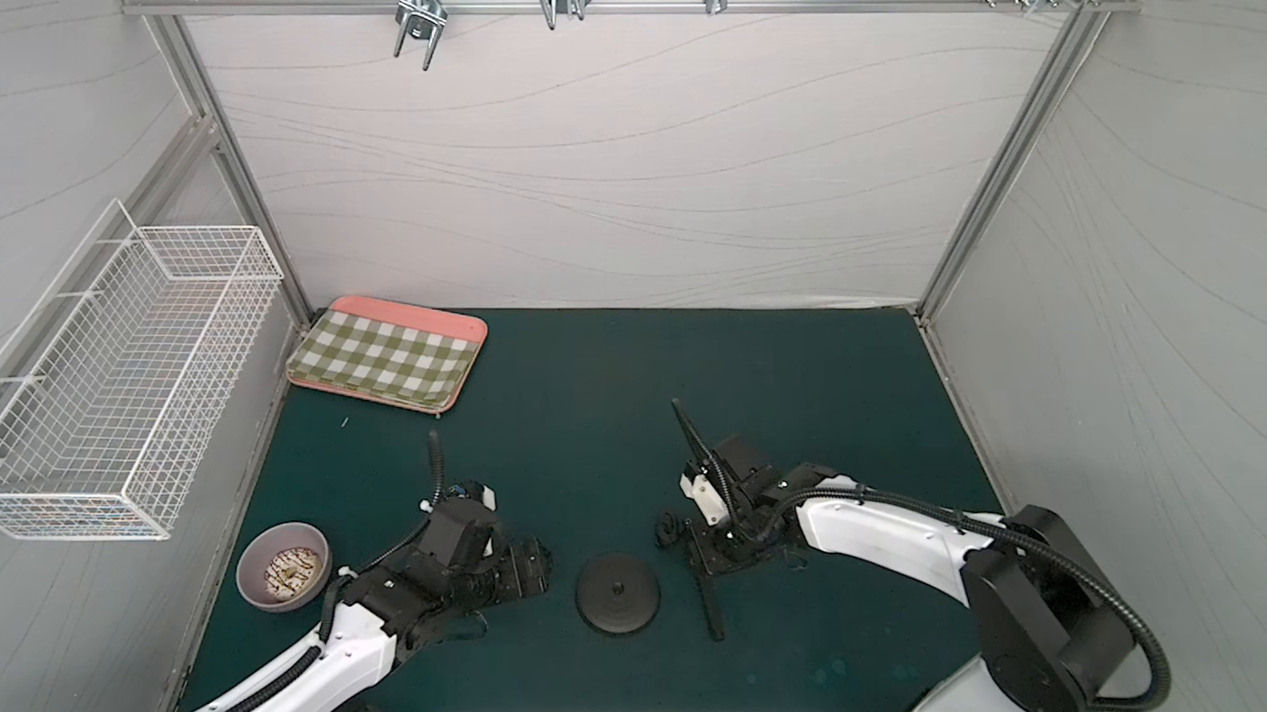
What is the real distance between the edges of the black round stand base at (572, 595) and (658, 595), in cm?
11.6
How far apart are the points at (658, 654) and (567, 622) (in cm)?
12.5
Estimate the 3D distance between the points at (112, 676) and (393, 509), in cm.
43.4
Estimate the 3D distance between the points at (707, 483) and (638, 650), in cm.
26.4
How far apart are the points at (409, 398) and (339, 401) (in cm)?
12.4
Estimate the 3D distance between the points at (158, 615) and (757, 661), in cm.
77.6
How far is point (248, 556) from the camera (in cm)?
87.3
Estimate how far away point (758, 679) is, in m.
0.832
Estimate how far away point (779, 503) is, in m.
0.637
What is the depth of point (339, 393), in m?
1.112
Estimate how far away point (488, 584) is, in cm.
73.0
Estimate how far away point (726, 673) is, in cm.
83.9
